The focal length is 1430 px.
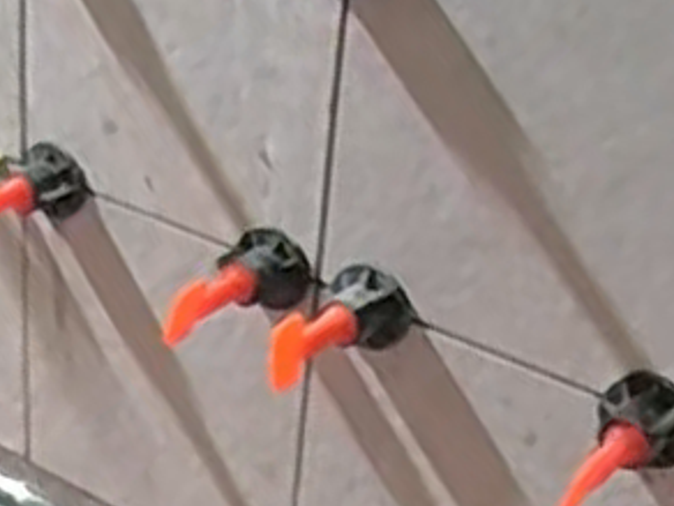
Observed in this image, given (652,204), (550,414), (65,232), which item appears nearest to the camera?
(652,204)

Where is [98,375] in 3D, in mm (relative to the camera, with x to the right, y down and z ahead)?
(-103, 53, 618)

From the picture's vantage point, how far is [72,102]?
571 millimetres

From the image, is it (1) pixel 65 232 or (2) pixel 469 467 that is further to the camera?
(1) pixel 65 232

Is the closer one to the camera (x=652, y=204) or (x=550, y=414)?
(x=652, y=204)

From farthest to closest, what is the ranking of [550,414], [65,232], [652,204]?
[65,232] → [550,414] → [652,204]

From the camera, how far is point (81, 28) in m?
0.559

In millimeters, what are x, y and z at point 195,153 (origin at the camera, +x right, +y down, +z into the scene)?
(-54, -38, 544)

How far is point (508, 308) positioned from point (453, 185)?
4.5 cm

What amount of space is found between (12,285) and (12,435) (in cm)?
8.0

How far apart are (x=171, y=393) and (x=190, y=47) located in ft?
0.495

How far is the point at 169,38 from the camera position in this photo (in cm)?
53.0

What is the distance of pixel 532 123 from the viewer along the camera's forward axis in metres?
0.455

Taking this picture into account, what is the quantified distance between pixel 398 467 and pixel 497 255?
103mm

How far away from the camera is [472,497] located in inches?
20.38

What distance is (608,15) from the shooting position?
425 millimetres

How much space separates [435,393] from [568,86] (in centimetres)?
12.9

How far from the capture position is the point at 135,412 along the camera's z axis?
61.2cm

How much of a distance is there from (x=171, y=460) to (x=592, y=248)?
0.758ft

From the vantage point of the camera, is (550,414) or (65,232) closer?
(550,414)

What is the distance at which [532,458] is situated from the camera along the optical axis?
1.630 feet

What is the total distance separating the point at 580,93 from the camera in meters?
0.442

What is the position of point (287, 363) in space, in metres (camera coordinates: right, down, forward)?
(-0.017, 0.037, 0.479)
